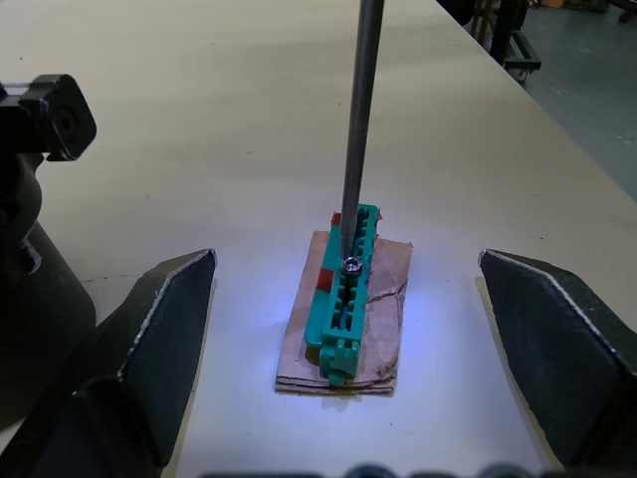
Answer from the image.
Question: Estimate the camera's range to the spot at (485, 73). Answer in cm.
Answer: 20.3

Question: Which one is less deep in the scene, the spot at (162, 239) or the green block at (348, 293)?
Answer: green block at (348, 293)

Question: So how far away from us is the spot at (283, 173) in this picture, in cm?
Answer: 14.2

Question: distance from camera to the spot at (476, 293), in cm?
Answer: 10.2

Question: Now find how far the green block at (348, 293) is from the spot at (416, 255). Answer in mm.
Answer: 30

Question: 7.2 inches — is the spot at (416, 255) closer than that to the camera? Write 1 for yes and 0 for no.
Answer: 1

